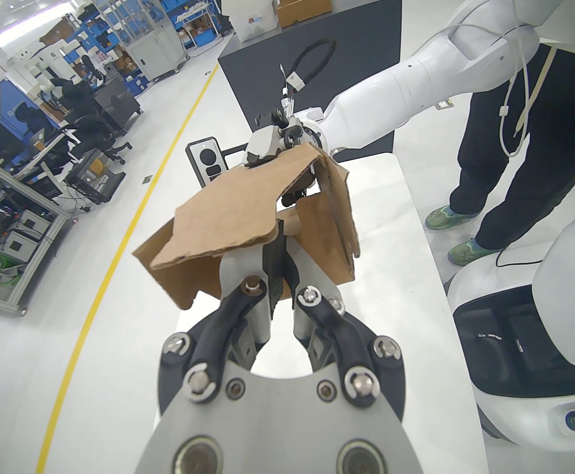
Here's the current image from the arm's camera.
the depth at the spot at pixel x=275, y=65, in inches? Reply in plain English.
The depth of the spot at pixel x=275, y=65 is 34.5 in.
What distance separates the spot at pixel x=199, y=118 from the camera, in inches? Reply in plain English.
The spot at pixel x=199, y=118 sits 108.0 in from the camera.
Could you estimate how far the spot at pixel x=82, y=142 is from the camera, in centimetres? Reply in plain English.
The distance between the lens and the spot at pixel x=82, y=142 is 269.5 cm.
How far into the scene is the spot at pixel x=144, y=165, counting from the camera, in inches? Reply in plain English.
The depth of the spot at pixel x=144, y=165 is 101.3 in.
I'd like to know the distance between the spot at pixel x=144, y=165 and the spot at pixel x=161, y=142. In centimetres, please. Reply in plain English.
The spot at pixel x=161, y=142 lies at a distance from the spot at pixel x=144, y=165 of about 42.8 cm.
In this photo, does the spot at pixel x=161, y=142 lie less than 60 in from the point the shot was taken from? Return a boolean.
False
